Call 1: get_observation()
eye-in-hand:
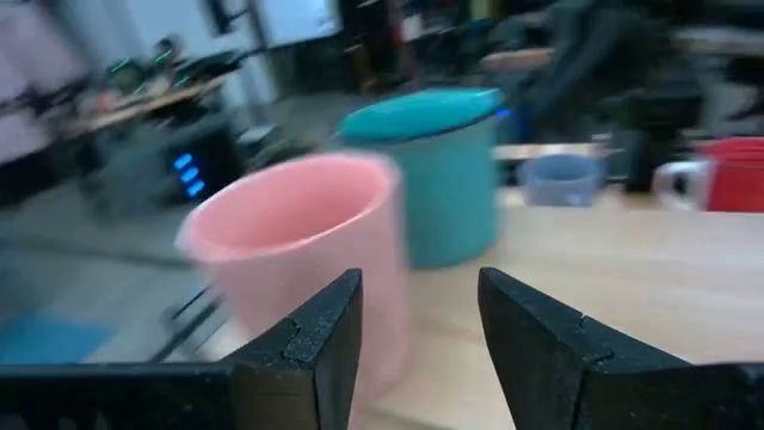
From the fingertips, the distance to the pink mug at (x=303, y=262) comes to 53 millimetres.
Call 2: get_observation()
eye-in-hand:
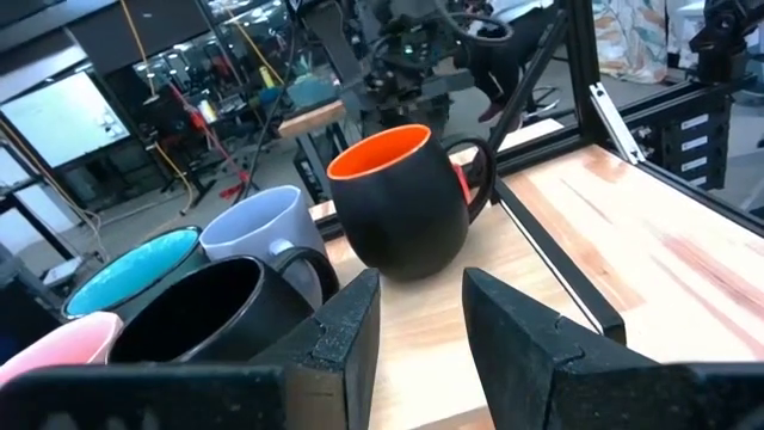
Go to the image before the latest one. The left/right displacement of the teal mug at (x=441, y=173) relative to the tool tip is 25 millimetres right.
